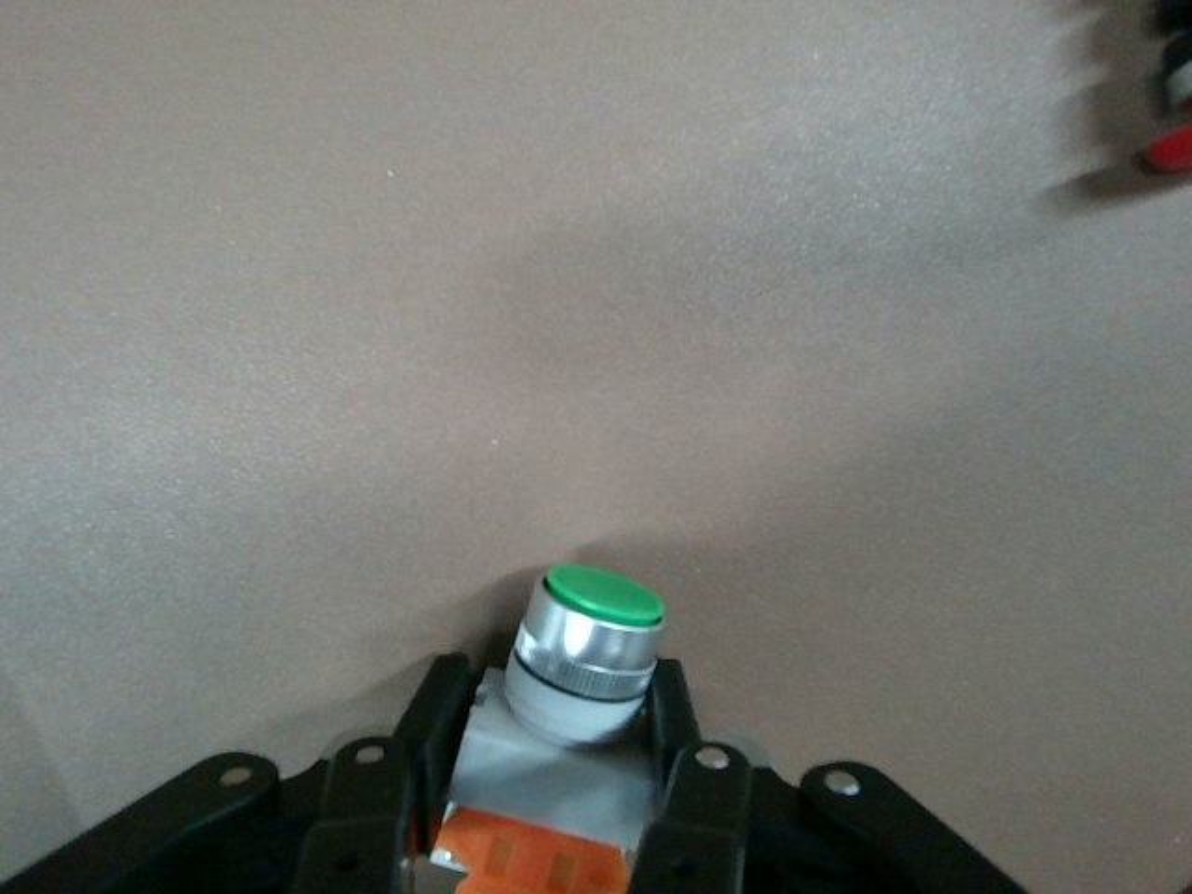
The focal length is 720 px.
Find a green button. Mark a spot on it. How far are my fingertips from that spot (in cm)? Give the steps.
Where the fingertips would meet: at (556, 728), depth ≈ 16.4 cm
Green button: at (609, 596), depth ≈ 14.1 cm
Forward = object depth - fingertip depth = 14.1 - 16.4 = -2.3 cm
Right of the fingertips ≈ 1.2 cm
Down from the fingertips ≈ -3.5 cm
Straight-line distance = √(forward² + right² + down²) = √((-2.3)² + 1.2² + (-3.5)²) = 4.4 cm
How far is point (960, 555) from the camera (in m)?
0.163
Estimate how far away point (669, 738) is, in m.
0.127
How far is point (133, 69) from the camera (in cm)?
13.8
